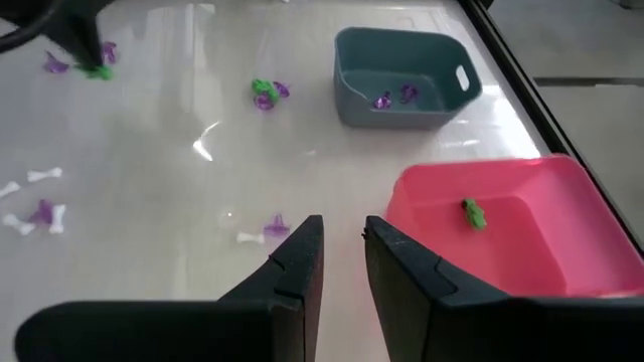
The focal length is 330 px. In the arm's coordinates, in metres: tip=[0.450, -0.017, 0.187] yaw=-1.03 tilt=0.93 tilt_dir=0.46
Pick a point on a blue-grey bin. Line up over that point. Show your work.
Blue-grey bin: pixel (404, 74)
Going straight down, the gripper lands at: (309, 323)
Offset right in the picture ≈ 0.113 m
Offset up in the picture ≈ 0.293 m
Picture right, in the arm's axes = (cos(yaw), sin(yaw)) = (cos(-1.03), sin(-1.03)) = (0.515, -0.857)
Picture up, in the arm's axes = (-sin(yaw), cos(yaw)) = (0.857, 0.515)
Move = offset right * picture right + offset up * picture up = 0.113 * (0.515, -0.857) + 0.293 * (0.857, 0.515) = (0.309, 0.054) m
Target = tip + move = (0.450, -0.017) + (0.309, 0.054) = (0.759, 0.037) m
Distance to move = sqrt(0.309^2 + 0.054^2) = 0.314 m
Lined up before moving (within 0.02 m)? 0.314 >= 0.02, so no
